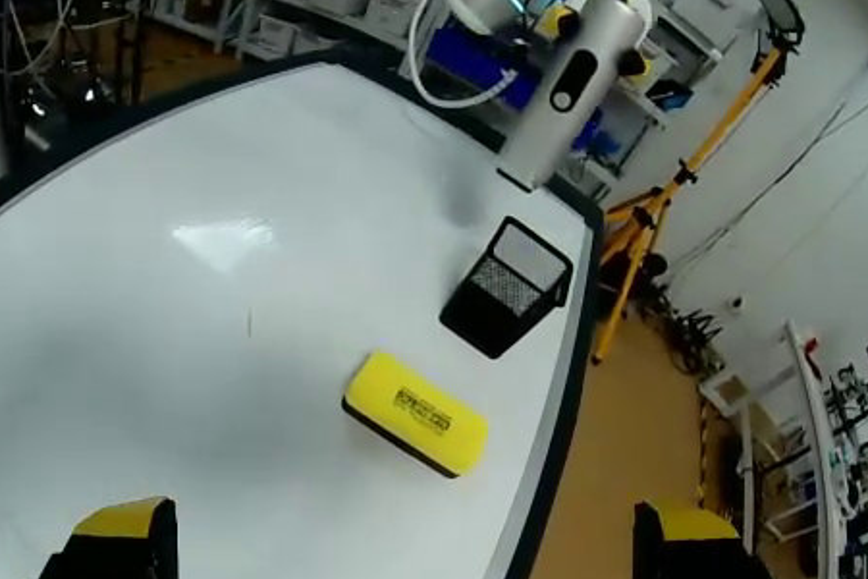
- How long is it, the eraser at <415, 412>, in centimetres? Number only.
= 11.4
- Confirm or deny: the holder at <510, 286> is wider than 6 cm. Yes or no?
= Yes
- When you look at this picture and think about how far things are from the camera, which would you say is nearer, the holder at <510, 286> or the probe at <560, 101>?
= probe
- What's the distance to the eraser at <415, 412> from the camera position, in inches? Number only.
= 11.6
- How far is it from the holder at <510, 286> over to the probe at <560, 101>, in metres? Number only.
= 0.159
